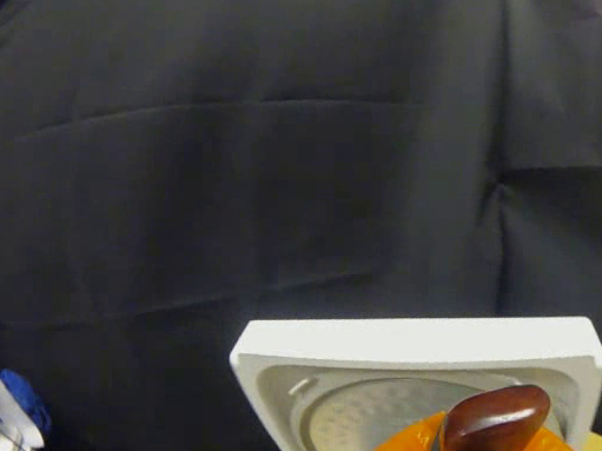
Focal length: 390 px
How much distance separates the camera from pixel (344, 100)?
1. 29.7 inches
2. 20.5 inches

1

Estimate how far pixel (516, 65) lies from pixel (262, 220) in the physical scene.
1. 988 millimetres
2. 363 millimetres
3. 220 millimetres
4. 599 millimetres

4

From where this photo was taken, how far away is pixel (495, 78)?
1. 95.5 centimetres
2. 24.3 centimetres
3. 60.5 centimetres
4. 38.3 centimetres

3

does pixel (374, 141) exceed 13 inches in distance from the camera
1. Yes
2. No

1

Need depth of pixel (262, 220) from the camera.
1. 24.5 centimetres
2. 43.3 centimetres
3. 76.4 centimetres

3

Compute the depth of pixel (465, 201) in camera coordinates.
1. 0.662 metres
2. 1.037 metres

1

